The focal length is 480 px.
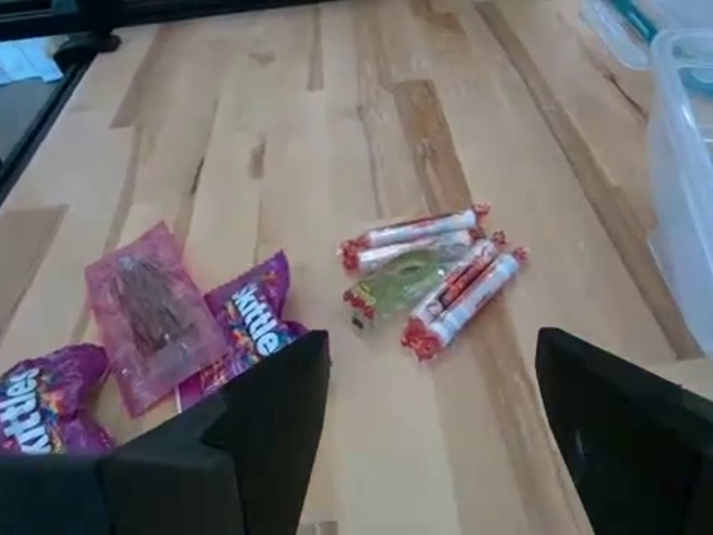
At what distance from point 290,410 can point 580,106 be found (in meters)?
0.35

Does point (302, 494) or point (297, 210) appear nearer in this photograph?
point (302, 494)

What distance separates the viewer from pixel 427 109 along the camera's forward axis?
0.37 metres

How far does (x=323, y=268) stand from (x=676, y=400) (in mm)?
217

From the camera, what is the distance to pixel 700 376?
201mm

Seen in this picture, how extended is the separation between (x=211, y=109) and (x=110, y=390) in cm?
25.2

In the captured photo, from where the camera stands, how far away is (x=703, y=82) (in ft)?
1.11

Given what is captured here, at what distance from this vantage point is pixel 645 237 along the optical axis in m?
0.26

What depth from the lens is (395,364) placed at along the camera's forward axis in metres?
0.23

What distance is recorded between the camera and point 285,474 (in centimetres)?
7.7

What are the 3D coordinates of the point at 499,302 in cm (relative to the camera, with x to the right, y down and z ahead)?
(7.3, 1.8, 24.1)

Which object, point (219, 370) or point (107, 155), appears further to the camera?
point (107, 155)

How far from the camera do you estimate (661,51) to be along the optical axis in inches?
8.54

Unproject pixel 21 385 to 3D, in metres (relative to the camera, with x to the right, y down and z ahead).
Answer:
(-0.144, 0.051, 0.217)

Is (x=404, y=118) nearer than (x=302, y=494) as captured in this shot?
No

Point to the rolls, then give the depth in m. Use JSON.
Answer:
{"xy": [459, 284], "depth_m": 0.243}

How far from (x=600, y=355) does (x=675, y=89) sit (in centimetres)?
17.4

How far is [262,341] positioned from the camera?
226mm
